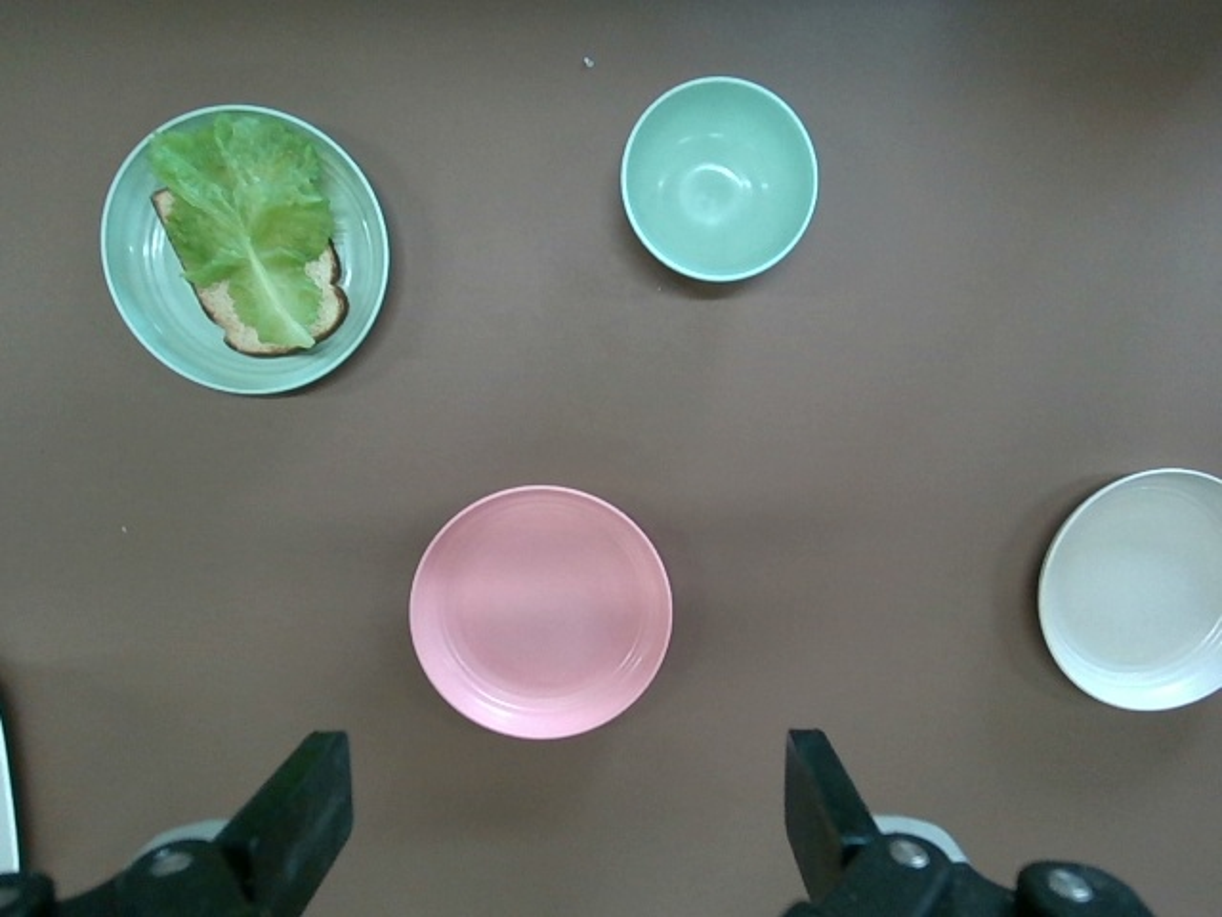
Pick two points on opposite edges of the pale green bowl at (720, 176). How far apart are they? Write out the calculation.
Real span ≈ 13.6 cm
Edge pixels: (621, 180), (818, 180)
Apparent span = 818 − 621 = 197 px
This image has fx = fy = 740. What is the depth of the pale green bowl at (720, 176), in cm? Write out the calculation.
Distance from the camera = focal length × real span / apparent span = 740 × 13.6 / 197 = 51.1 cm
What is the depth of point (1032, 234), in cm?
56.8
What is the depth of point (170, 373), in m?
0.555
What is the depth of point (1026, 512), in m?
0.591
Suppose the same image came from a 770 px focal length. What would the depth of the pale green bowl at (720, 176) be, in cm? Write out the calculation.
Distance from the camera = focal length × real span / apparent span = 770 × 13.6 / 197 = 53.2 cm
